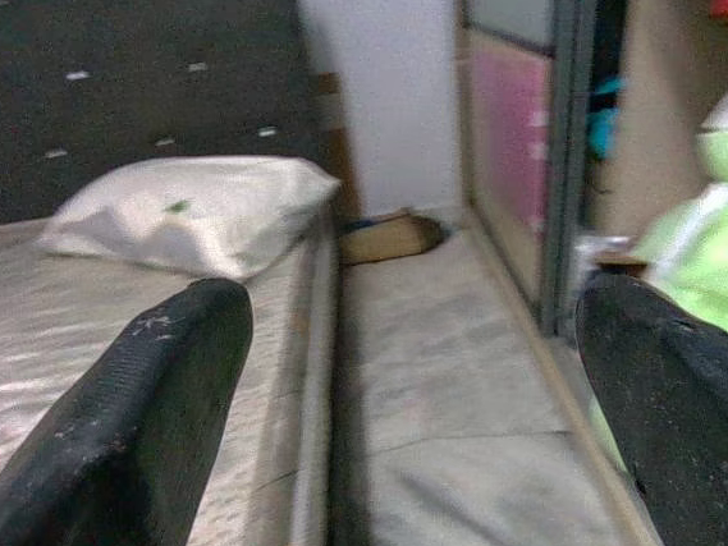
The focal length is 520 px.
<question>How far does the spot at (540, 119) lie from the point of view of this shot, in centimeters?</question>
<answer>101.7</answer>
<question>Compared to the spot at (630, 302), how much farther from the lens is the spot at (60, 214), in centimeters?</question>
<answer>103.3</answer>
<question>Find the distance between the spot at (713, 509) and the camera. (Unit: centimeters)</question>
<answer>6.3</answer>
